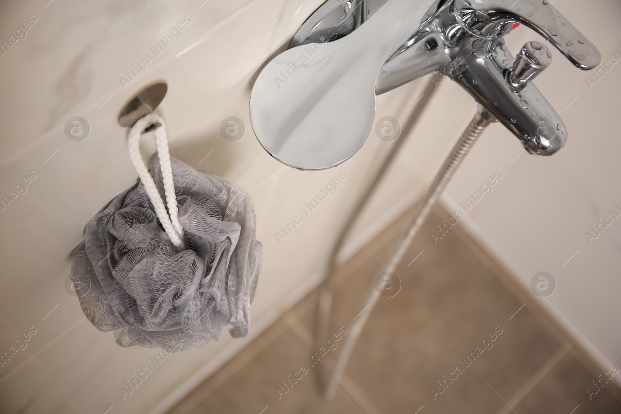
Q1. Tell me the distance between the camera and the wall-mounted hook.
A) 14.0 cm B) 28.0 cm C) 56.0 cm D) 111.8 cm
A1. B

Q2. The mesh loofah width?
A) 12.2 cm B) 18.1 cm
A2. A

